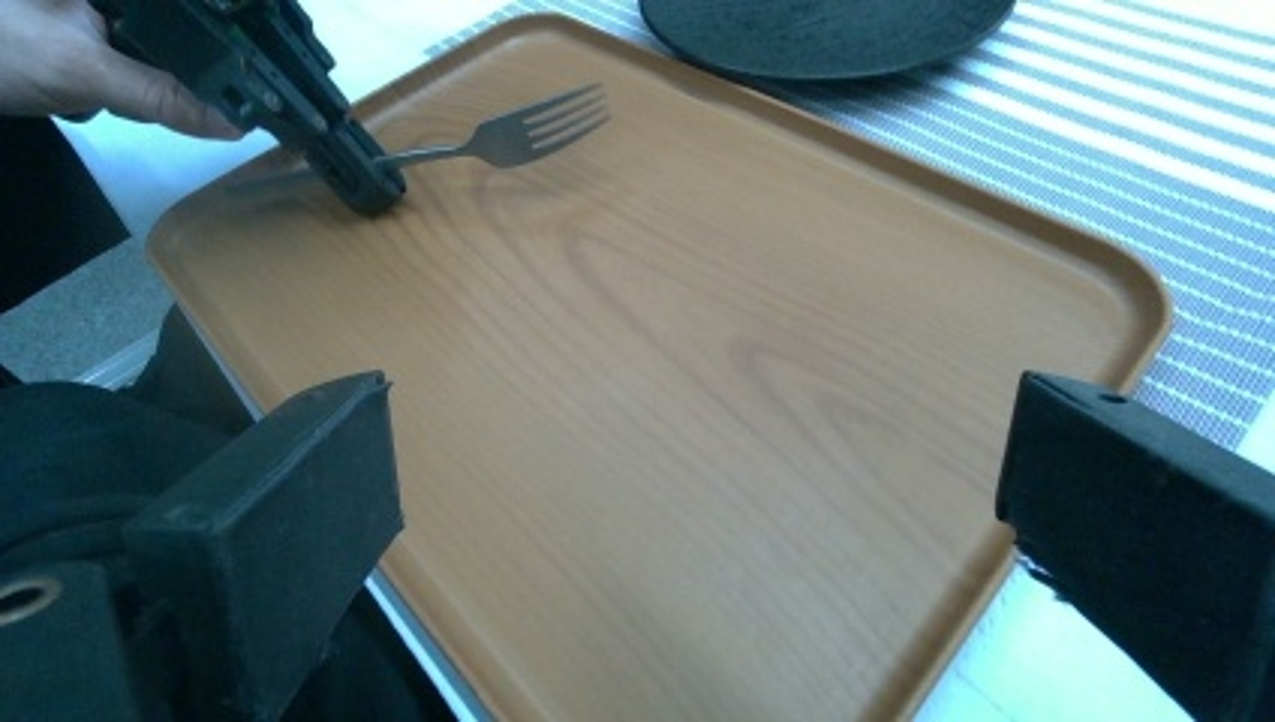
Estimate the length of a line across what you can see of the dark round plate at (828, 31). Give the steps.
True span ≈ 16.3 cm
Opposite edges: (663, 40), (981, 40)
Span in pixels = 981 - 663 = 318 px
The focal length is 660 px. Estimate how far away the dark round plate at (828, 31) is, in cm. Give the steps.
Depth = focal length * true span / span in pixels = 660 * 16.3 / 318 = 33.8 cm
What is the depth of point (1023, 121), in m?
0.310
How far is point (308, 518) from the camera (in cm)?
7.1
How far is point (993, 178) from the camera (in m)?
0.290
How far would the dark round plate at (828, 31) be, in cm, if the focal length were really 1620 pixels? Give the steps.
Depth = focal length * true span / span in pixels = 1620 * 16.3 / 318 = 83.0 cm
